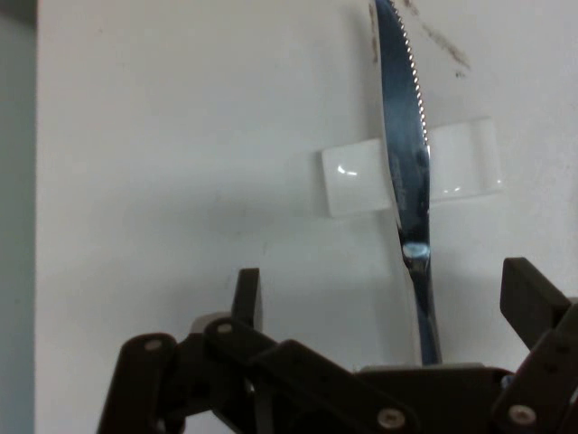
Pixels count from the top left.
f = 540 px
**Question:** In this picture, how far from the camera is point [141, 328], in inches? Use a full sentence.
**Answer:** The z-distance from the camera to point [141, 328] is 11.0 in.

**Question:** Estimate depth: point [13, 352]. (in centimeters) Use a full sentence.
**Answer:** Point [13, 352] has a depth from the camera of 44.4 cm.

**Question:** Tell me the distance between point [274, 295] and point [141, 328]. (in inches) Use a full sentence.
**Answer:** The direct distance between point [274, 295] and point [141, 328] works out to 2.8 in.

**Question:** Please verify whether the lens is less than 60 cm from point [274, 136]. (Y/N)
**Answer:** Y.

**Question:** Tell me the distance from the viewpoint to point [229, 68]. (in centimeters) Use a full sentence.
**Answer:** From where the picture was taken, point [229, 68] is about 27.1 cm away.

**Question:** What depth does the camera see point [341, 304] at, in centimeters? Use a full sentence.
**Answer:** Point [341, 304] sits 25.5 cm from the camera.

